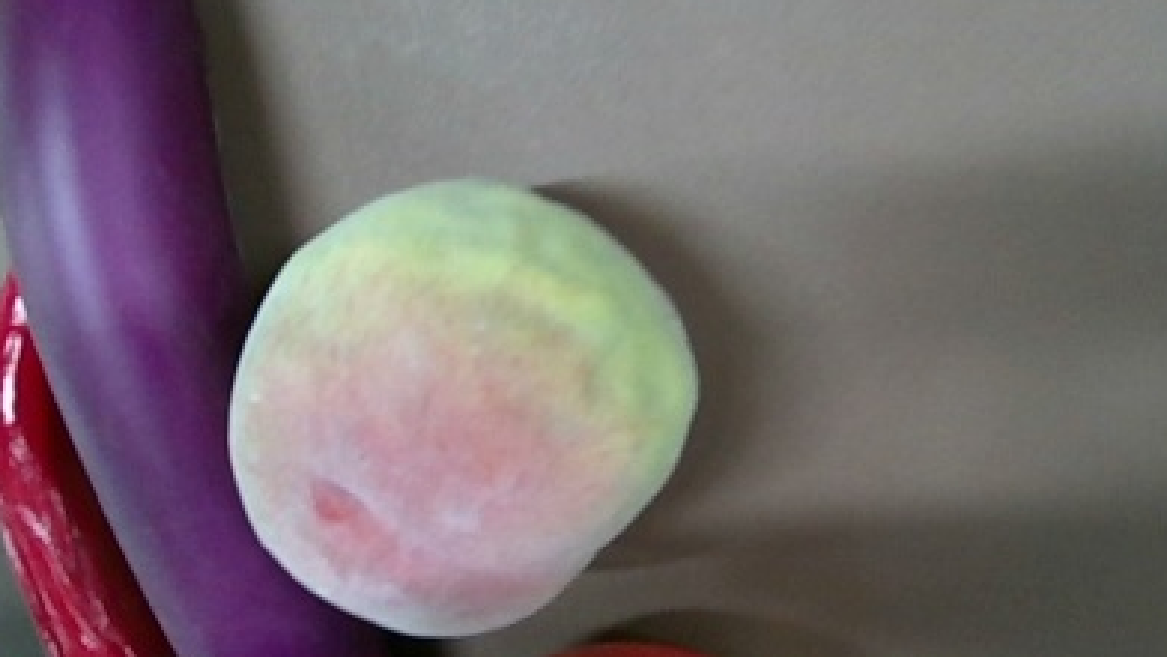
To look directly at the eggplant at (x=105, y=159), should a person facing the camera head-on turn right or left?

right

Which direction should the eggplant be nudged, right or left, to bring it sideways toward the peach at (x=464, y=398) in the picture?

right

